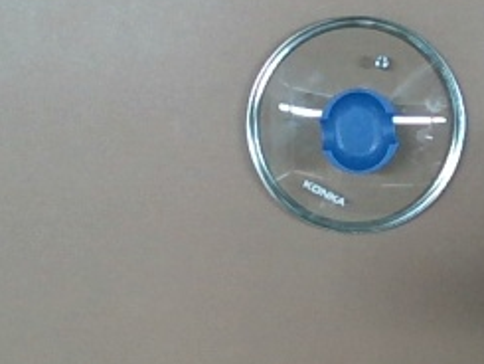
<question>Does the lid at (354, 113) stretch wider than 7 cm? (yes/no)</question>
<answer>Yes.</answer>
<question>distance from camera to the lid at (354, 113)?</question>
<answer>558 mm.</answer>
